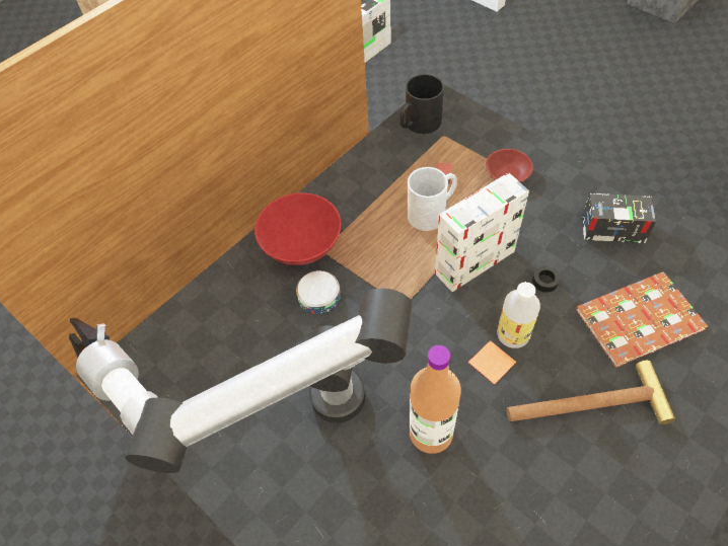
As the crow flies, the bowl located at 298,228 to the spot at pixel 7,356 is 143 cm.
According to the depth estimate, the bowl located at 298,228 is 141 cm from the camera.
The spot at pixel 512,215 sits 122 cm from the camera.
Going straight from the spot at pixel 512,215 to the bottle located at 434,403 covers 43 cm.
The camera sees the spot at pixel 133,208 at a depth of 147 cm.
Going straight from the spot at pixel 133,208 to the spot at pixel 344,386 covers 72 cm.
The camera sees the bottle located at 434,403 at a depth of 97 cm.
